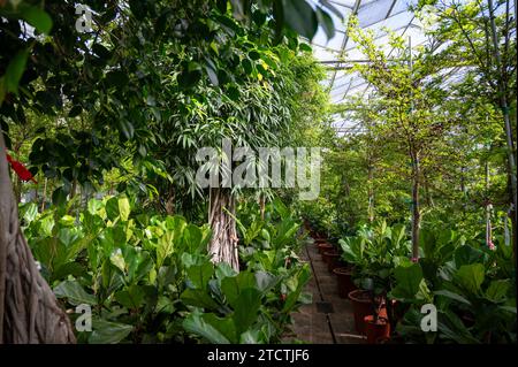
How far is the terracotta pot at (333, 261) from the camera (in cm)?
443.4
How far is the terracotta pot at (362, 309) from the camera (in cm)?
249.0
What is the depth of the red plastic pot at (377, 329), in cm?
219.9
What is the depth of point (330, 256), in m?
4.68
